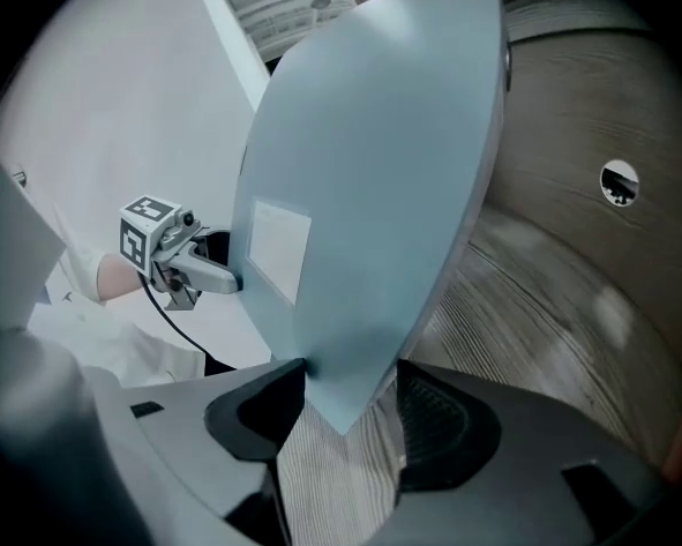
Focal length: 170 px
The spot at pixel column 497, row 232 appears at a camera distance of 21.7 centimeters.
The spot at pixel column 464, row 351 lies at a distance from the spot at pixel column 343, row 134 of about 19.3 centimeters.
The camera is separated from the spot at pixel column 219, row 284 by 16.8 centimeters.
The spot at pixel column 464, row 351 has a depth from the camera of 13.3 centimeters.
